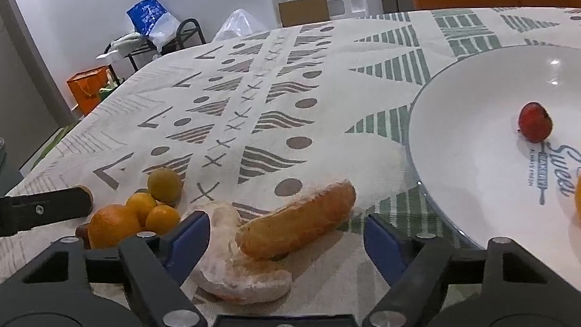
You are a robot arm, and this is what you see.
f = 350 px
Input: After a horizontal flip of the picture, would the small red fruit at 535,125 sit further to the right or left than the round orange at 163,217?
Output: left
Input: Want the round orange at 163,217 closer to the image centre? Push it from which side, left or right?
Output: left
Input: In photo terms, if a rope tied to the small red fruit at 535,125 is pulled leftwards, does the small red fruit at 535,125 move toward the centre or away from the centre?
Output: toward the centre
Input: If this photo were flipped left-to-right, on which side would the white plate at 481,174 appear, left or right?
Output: left
